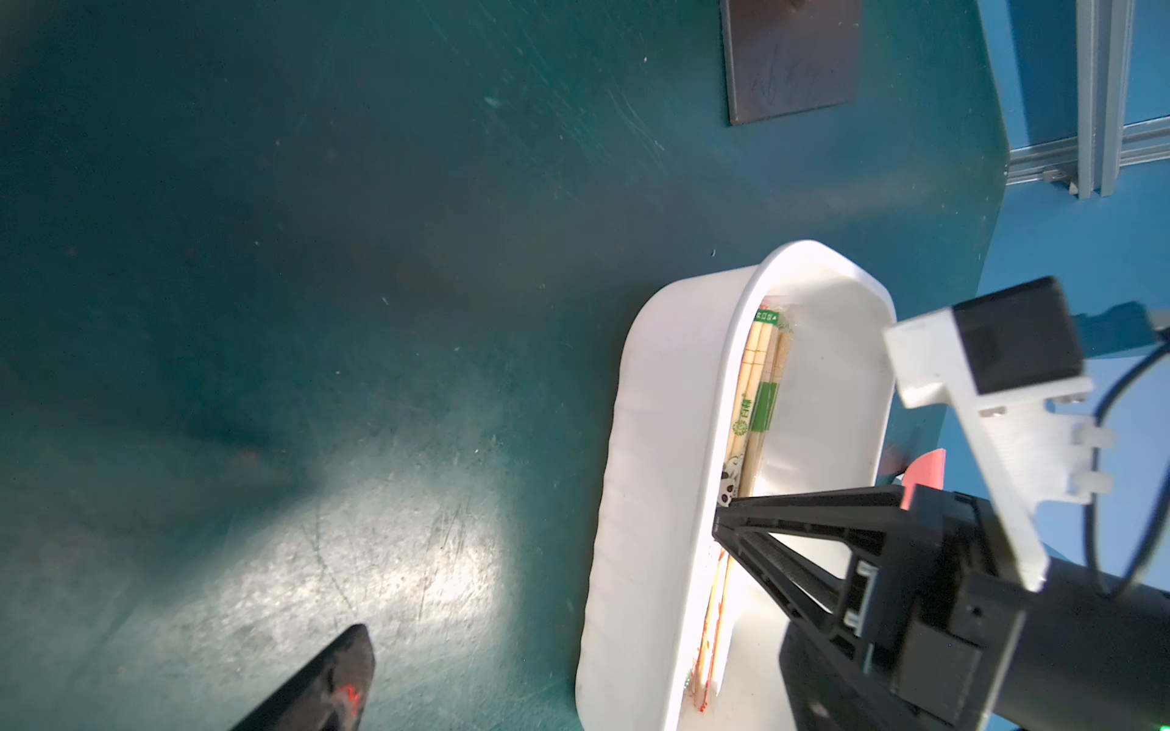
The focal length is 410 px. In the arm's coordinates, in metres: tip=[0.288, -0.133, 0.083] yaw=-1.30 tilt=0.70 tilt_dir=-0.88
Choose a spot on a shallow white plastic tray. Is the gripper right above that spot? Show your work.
Shallow white plastic tray: pixel (652, 572)
Going straight down, the gripper lands at: (464, 499)
Error right in the image ≈ 0.051 m
Error up in the image ≈ -0.025 m
Image right, in the arm's axes = (cos(yaw), sin(yaw)) = (cos(-1.30), sin(-1.30)) = (0.267, -0.964)
Image up, in the arm's axes = (-sin(yaw), cos(yaw)) = (0.964, 0.267)
Move = error right * image right + error up * image up = 0.051 * (0.267, -0.964) + (-0.025) * (0.964, 0.267) = (-0.010, -0.056) m
Target = tip + move = (0.288, -0.133) + (-0.010, -0.056) = (0.278, -0.189) m
Length of the move = sqrt((-0.010)^2 + (-0.056)^2) = 0.057 m
Lined up (within 0.02 m)? 0.057 >= 0.02, so no
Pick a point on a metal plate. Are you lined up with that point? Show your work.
Metal plate: pixel (790, 41)
Going straight down, the gripper lands at: (464, 499)
Error right in the image ≈ 0.185 m
Error up in the image ≈ 0.188 m
Image right, in the arm's axes = (cos(yaw), sin(yaw)) = (cos(-1.30), sin(-1.30)) = (0.267, -0.964)
Image up, in the arm's axes = (-sin(yaw), cos(yaw)) = (0.964, 0.267)
Move = error right * image right + error up * image up = 0.185 * (0.267, -0.964) + 0.188 * (0.964, 0.267) = (0.231, -0.128) m
Target = tip + move = (0.288, -0.133) + (0.231, -0.128) = (0.519, -0.261) m
Length of the move = sqrt(0.231^2 + (-0.128)^2) = 0.264 m
Lined up (within 0.02 m)? 0.264 >= 0.02, so no
